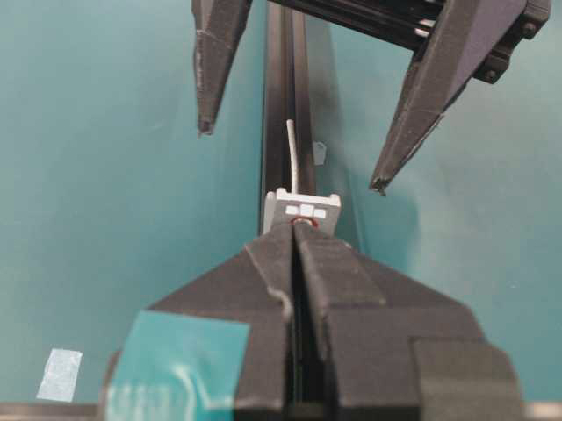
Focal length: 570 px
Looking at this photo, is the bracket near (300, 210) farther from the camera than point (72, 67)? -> No
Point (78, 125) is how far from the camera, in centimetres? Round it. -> Approx. 27 cm
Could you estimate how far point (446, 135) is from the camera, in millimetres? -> Approx. 318 mm
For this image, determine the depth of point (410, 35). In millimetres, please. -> Approx. 199 mm
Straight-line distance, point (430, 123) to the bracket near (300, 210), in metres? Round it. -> Approx. 0.05 m
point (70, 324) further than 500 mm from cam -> No
